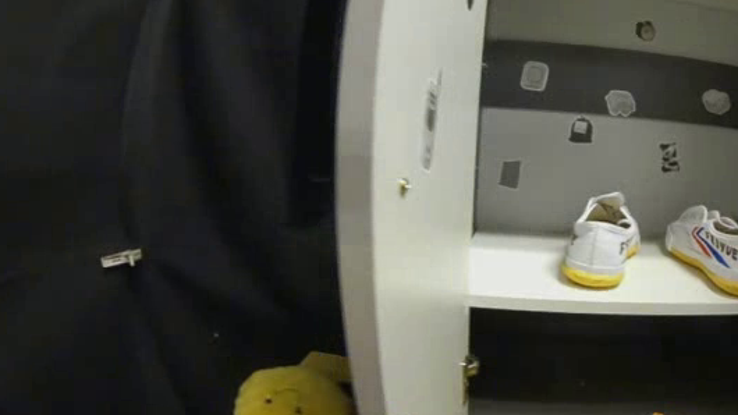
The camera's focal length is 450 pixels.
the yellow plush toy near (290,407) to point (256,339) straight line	14.9in
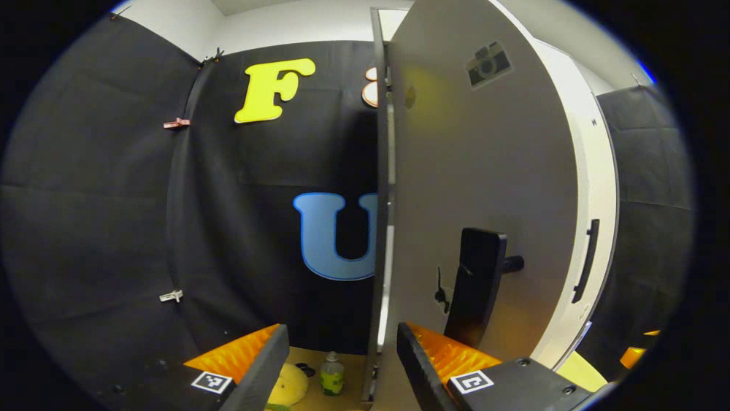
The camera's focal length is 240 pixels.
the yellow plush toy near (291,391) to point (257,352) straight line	20.2in
